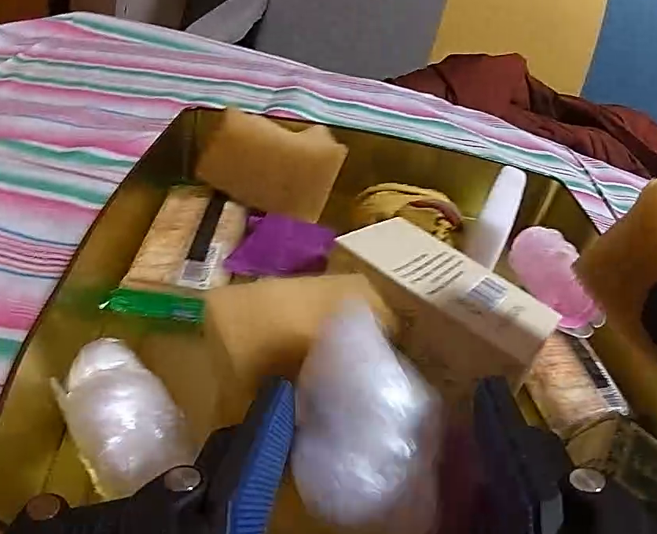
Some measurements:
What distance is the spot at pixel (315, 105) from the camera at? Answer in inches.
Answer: approximately 17.4 inches
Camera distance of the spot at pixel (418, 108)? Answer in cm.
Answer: approximately 49.0 centimetres
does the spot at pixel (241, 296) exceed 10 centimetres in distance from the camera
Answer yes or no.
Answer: yes
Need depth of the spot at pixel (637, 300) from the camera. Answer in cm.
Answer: approximately 10.4 centimetres
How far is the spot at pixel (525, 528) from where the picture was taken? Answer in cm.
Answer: approximately 7.0 centimetres
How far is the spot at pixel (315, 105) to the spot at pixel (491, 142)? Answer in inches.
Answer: approximately 7.3 inches
